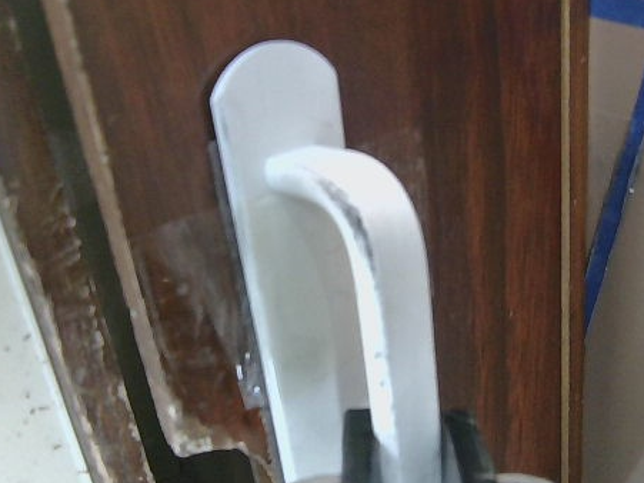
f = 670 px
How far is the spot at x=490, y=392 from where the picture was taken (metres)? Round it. 0.26
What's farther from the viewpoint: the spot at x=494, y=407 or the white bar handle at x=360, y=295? spot at x=494, y=407
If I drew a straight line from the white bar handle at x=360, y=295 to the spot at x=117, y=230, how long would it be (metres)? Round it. 0.05
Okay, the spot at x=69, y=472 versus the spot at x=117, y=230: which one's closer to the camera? spot at x=117, y=230
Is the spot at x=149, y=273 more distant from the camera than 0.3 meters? no
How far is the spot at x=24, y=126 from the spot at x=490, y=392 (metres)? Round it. 0.19
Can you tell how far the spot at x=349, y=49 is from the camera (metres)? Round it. 0.16
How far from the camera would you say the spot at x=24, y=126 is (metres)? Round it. 0.14
